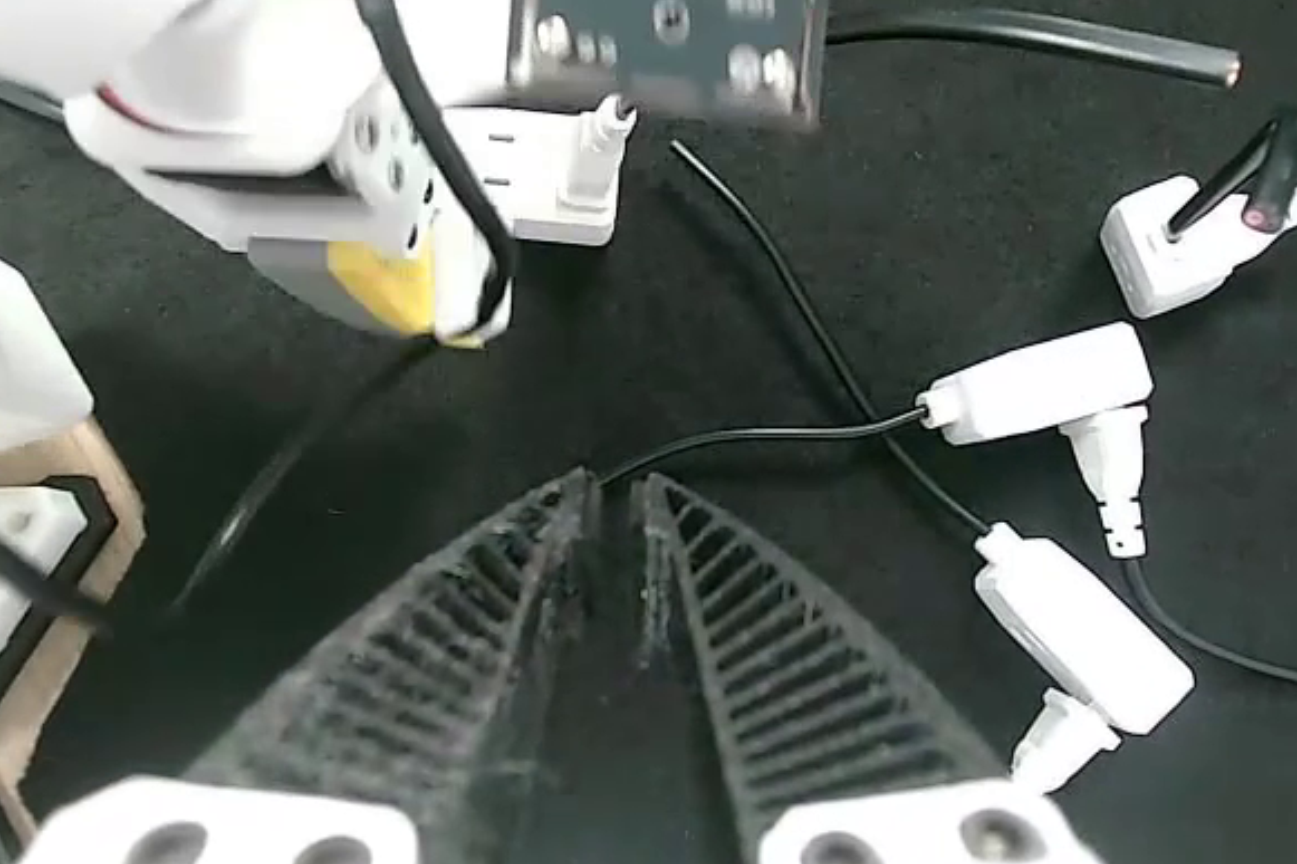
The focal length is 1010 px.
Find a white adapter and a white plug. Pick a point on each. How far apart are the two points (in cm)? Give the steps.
White adapter: pixel (1164, 275), depth ≈ 27.5 cm
White plug: pixel (1054, 382), depth ≈ 26.2 cm
Gap across the image ≈ 4.5 cm
Depth gap = 27.5 - 26.2 = 1.3 cm
Distance = √(gap across the image² + depth gap²) = √(4.5² + 1.3²) = 4.7 cm
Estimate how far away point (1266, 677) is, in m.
0.276
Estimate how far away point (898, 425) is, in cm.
27.2
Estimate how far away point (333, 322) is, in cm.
26.7
